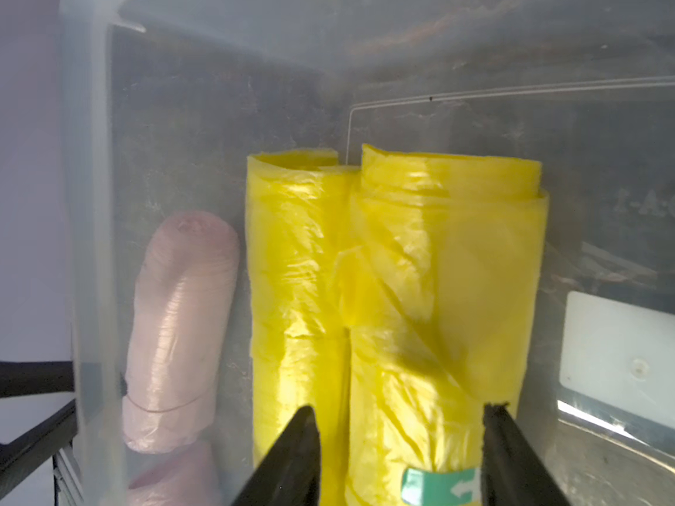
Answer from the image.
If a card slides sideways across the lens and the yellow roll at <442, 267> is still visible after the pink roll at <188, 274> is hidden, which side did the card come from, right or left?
left

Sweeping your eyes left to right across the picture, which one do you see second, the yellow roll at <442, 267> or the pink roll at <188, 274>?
the yellow roll

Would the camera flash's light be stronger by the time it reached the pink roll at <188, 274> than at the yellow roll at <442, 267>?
no

